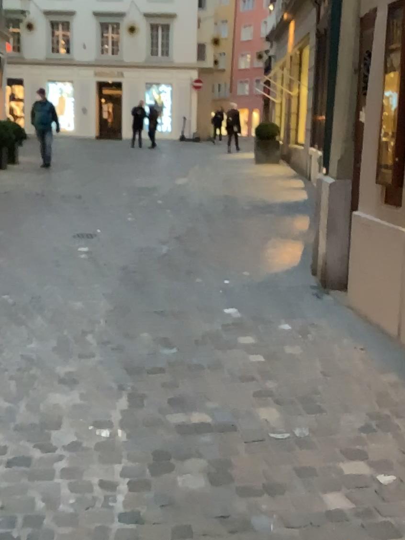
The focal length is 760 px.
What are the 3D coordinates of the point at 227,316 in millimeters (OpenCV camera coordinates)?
(145, 267, 4430)

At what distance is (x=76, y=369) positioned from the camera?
142 inches

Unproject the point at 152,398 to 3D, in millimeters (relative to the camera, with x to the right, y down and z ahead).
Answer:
(-216, 552, 3299)

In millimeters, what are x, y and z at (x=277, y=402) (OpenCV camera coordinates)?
(319, 561, 3271)

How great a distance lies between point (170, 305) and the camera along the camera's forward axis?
4.62 meters

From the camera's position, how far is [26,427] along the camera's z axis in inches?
118

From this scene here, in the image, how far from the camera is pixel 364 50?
4688 millimetres

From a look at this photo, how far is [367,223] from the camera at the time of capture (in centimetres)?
459

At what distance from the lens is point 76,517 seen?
2.38 meters

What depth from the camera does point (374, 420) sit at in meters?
3.08

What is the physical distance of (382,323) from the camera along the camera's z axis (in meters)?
4.30

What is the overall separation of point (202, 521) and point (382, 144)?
2.90 m

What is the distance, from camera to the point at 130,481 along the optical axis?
8.56 feet
